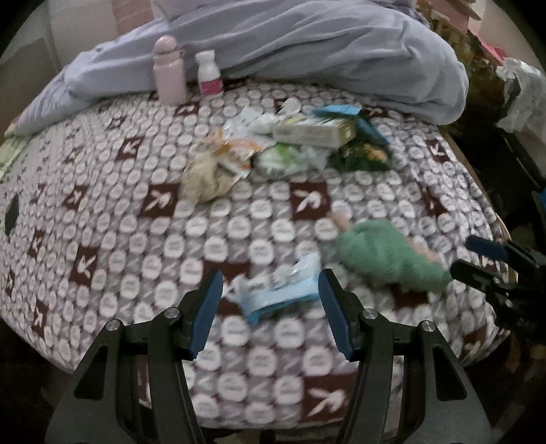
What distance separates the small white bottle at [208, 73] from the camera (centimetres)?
33.5
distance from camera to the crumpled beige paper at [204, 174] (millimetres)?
229
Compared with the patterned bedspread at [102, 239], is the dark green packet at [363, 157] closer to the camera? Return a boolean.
False
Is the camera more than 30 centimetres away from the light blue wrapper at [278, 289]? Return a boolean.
False
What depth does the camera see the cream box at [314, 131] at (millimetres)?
229
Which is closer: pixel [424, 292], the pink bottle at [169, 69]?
pixel [424, 292]
